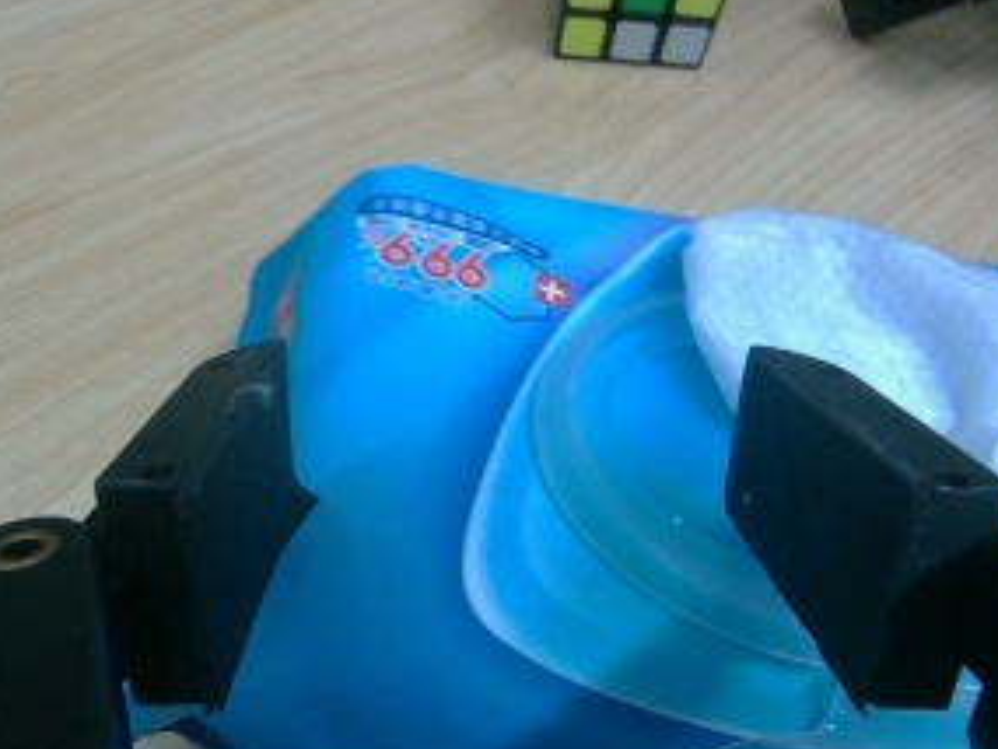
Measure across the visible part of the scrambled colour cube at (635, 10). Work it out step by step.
True size ≈ 5.4 cm
Endpoints: (562, 10), (719, 10)
Size in pixels = 719 - 562 = 157 px
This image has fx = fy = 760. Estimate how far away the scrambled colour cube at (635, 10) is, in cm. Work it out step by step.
Depth = focal length · true size / size in pixels = 760 · 5.4 / 157 = 26.1 cm
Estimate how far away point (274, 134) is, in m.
0.253
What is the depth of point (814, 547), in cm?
8.1
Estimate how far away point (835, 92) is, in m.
0.278
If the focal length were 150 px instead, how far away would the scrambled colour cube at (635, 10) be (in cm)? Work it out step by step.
Depth = focal length · true size / size in pixels = 150 · 5.4 / 157 = 5.2 cm
